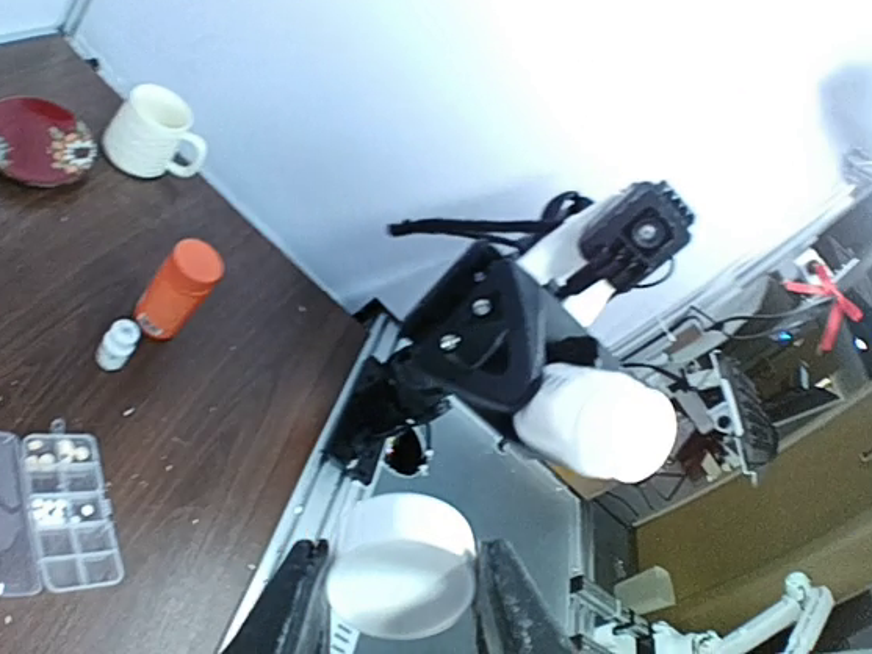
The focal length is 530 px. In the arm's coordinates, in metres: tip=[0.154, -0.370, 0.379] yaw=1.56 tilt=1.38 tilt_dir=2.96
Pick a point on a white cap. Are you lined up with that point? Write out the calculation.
White cap: at (401, 587)
Where the gripper would land if lowered vertically: (400, 567)
Error right in the picture ≈ -0.003 m
Error up in the picture ≈ -0.007 m
Picture right, in the arm's axes = (cos(yaw), sin(yaw)) = (cos(1.56), sin(1.56)) = (0.011, 1.000)
Picture up, in the arm's axes = (-sin(yaw), cos(yaw)) = (-1.000, 0.011)
Move = error right × picture right + error up × picture up = -0.003 × (0.011, 1.000) + (-0.007) × (-1.000, 0.011) = (0.007, -0.003) m
Goal = tip + move = (0.154, -0.370) + (0.007, -0.003) = (0.161, -0.373) m
Distance to move = √(0.007² + (-0.003)²) = 0.008 m
Lined up (within 0.02 m)? 0.008 < 0.02, so yes
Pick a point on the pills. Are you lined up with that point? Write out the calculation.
Pills: at (69, 449)
Where the gripper would land if lowered vertically: (400, 567)
Error right in the picture ≈ -0.054 m
Error up in the picture ≈ 0.165 m
Picture right, in the arm's axes = (cos(yaw), sin(yaw)) = (cos(1.56), sin(1.56)) = (0.011, 1.000)
Picture up, in the arm's axes = (-sin(yaw), cos(yaw)) = (-1.000, 0.011)
Move = error right × picture right + error up × picture up = -0.054 × (0.011, 1.000) + 0.165 × (-1.000, 0.011) = (-0.166, -0.052) m
Goal = tip + move = (0.154, -0.370) + (-0.166, -0.052) = (-0.012, -0.422) m
Distance to move = √((-0.166)² + (-0.052)²) = 0.174 m
Lined up (within 0.02 m)? 0.174 ≥ 0.02, so no
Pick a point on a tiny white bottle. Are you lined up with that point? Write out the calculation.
Tiny white bottle: at (116, 346)
Where the gripper would land if lowered vertically: (400, 567)
Error right in the picture ≈ -0.056 m
Error up in the picture ≈ 0.264 m
Picture right, in the arm's axes = (cos(yaw), sin(yaw)) = (cos(1.56), sin(1.56)) = (0.011, 1.000)
Picture up, in the arm's axes = (-sin(yaw), cos(yaw)) = (-1.000, 0.011)
Move = error right × picture right + error up × picture up = -0.056 × (0.011, 1.000) + 0.264 × (-1.000, 0.011) = (-0.265, -0.053) m
Goal = tip + move = (0.154, -0.370) + (-0.265, -0.053) = (-0.111, -0.423) m
Distance to move = √((-0.265)² + (-0.053)²) = 0.270 m
Lined up (within 0.02 m)? 0.270 ≥ 0.02, so no
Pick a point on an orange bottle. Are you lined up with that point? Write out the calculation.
Orange bottle: at (177, 290)
Where the gripper would land if lowered vertically: (400, 567)
Error right in the picture ≈ -0.031 m
Error up in the picture ≈ 0.324 m
Picture right, in the arm's axes = (cos(yaw), sin(yaw)) = (cos(1.56), sin(1.56)) = (0.011, 1.000)
Picture up, in the arm's axes = (-sin(yaw), cos(yaw)) = (-1.000, 0.011)
Move = error right × picture right + error up × picture up = -0.031 × (0.011, 1.000) + 0.324 × (-1.000, 0.011) = (-0.324, -0.027) m
Goal = tip + move = (0.154, -0.370) + (-0.324, -0.027) = (-0.170, -0.397) m
Distance to move = √((-0.324)² + (-0.027)²) = 0.325 m
Lined up (within 0.02 m)? 0.325 ≥ 0.02, so no
